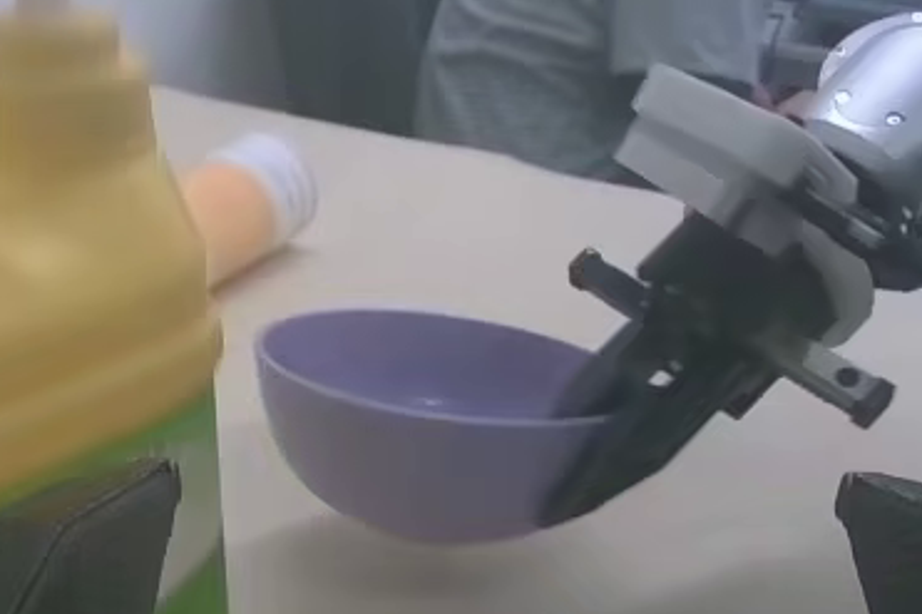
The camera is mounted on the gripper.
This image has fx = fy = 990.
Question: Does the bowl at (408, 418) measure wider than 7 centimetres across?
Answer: Yes.

